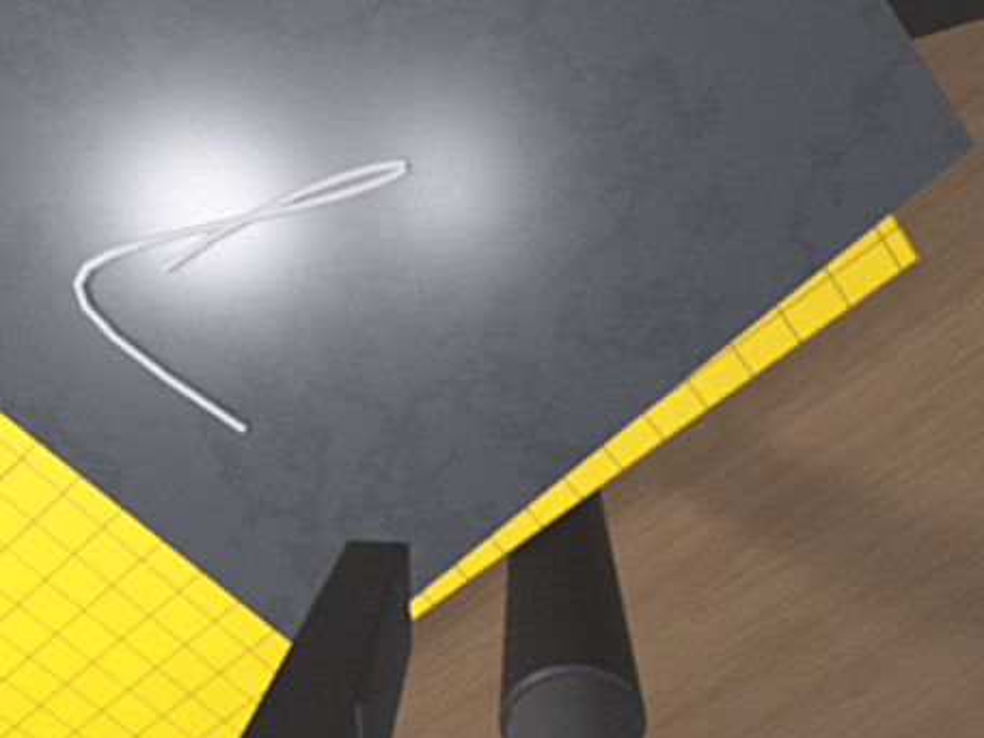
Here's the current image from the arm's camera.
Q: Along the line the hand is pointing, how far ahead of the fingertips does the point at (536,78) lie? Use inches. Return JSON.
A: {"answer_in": 10.6}
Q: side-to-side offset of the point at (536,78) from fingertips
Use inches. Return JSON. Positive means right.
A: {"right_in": -0.7}
